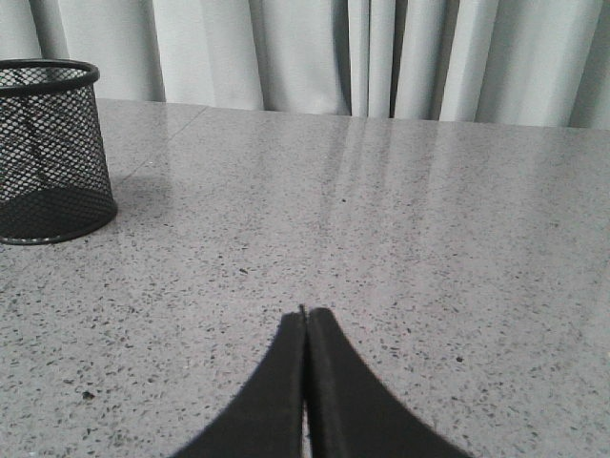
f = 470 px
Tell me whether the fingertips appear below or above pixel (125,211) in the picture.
below
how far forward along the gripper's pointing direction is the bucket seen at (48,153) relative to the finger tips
16.9 cm
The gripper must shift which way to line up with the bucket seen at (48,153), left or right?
left
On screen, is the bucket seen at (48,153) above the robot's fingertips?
yes
